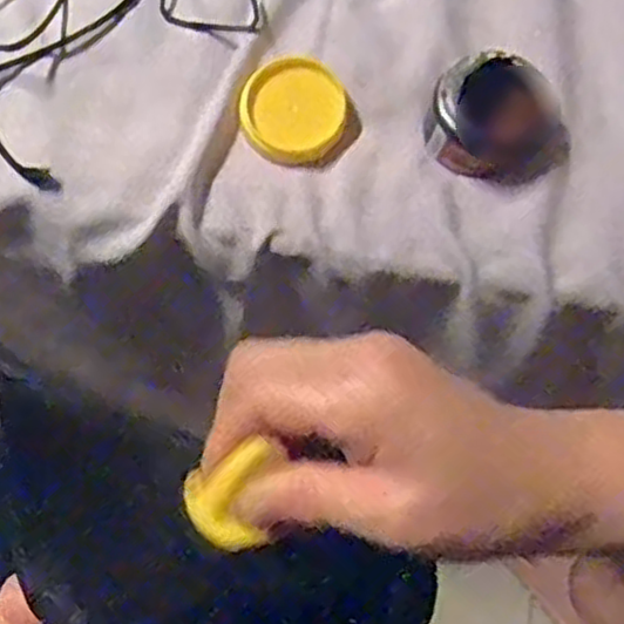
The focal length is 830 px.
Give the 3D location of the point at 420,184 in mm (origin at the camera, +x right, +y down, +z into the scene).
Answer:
(54, -66, 448)

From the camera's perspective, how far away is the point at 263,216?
440mm

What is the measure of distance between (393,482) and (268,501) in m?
0.045

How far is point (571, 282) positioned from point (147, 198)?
0.221 meters

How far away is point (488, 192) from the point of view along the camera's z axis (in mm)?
449

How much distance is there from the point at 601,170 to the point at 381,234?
0.116 m

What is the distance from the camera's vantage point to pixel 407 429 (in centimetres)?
26.6

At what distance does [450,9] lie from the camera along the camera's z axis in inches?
18.88

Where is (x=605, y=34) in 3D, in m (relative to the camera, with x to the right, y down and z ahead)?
(0.154, -0.149, 0.478)

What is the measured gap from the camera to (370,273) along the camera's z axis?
0.446 m

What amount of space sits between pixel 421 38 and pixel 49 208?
8.76 inches

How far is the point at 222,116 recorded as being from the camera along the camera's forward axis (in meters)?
0.444

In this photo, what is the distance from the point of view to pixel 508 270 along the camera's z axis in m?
0.444

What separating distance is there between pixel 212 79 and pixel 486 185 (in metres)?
0.154

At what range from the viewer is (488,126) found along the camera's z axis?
447 mm

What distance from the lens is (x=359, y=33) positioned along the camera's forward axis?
0.464 metres

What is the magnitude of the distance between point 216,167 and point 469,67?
0.136 metres

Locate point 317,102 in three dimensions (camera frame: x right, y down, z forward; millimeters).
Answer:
(1, -111, 448)
